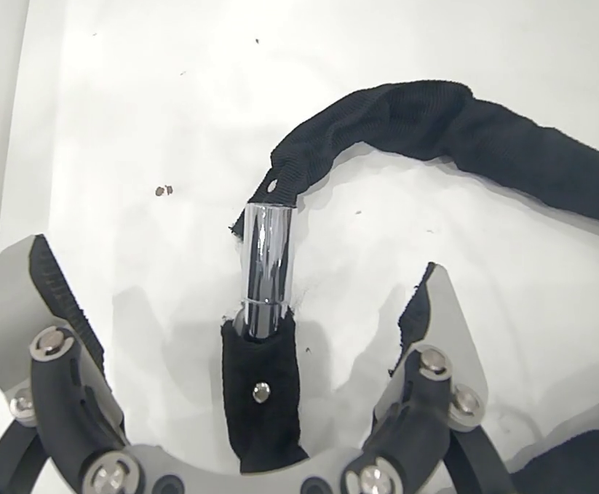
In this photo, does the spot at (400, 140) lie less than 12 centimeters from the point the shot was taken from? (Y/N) N
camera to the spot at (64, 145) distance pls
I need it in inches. About 7.2 inches
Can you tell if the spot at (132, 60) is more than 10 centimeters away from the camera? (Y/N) Y
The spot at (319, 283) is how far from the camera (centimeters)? About 15.6 centimeters
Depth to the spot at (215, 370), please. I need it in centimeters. About 14.5 centimeters
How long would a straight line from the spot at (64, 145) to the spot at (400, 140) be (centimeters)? About 18.2 centimeters
